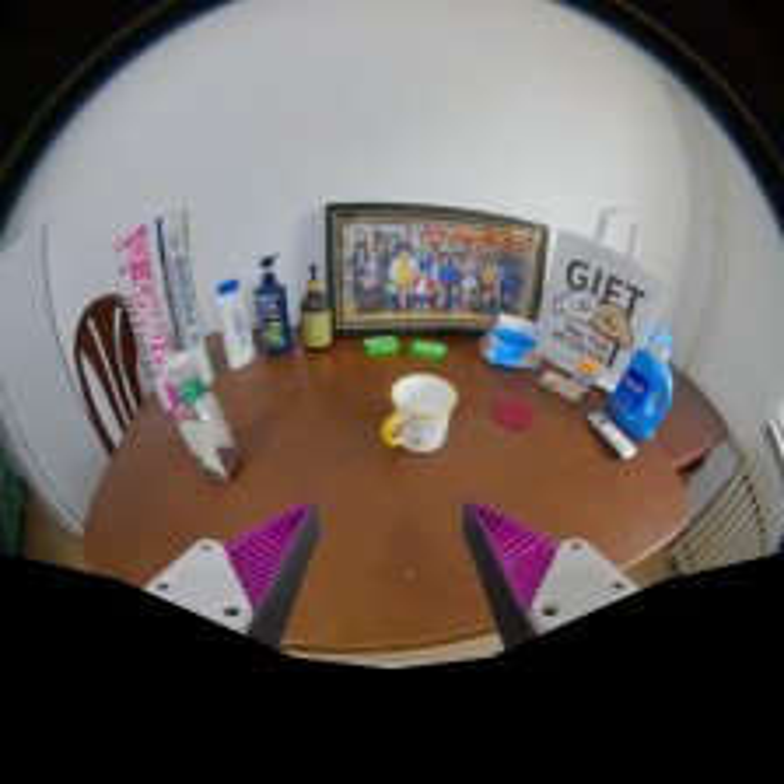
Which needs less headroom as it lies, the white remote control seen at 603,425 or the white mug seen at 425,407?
The white remote control
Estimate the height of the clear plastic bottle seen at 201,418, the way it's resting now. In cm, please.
Approx. 19.7 centimeters
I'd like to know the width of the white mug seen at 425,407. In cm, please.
Approx. 7.2 centimeters
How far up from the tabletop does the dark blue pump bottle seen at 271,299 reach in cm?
Approx. 22.2 centimeters
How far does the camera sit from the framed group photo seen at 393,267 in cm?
Approx. 71.4 centimeters
